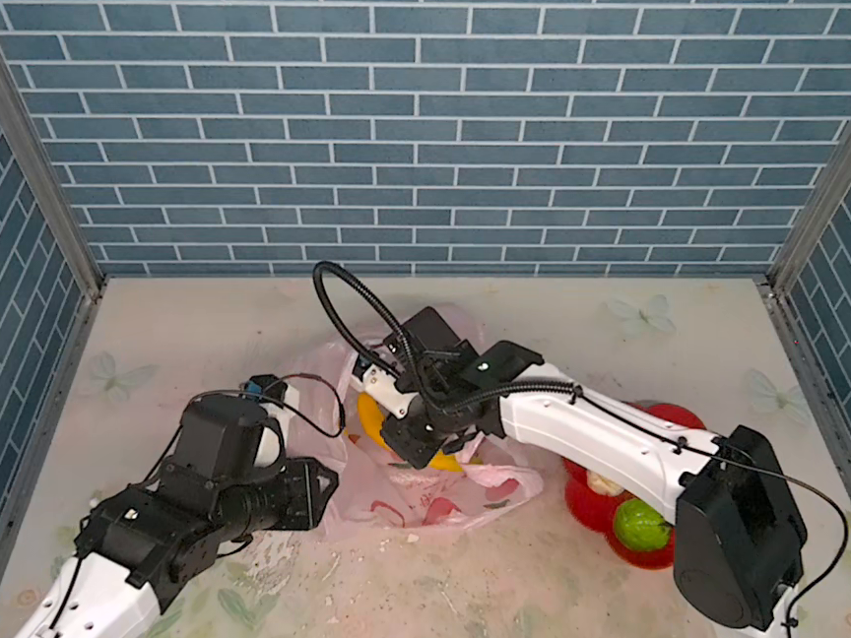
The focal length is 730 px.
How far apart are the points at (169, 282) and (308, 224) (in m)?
0.28
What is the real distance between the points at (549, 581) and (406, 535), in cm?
18.8
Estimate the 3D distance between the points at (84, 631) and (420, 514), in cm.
53.0
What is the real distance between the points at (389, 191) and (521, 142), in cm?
21.6
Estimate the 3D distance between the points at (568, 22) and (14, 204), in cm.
81.4
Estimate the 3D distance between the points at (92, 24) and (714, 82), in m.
0.83
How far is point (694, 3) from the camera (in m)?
0.91
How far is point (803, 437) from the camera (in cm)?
104.9
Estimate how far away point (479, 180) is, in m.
1.11
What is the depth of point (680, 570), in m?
0.55
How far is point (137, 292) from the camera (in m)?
1.23
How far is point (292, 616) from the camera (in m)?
0.88
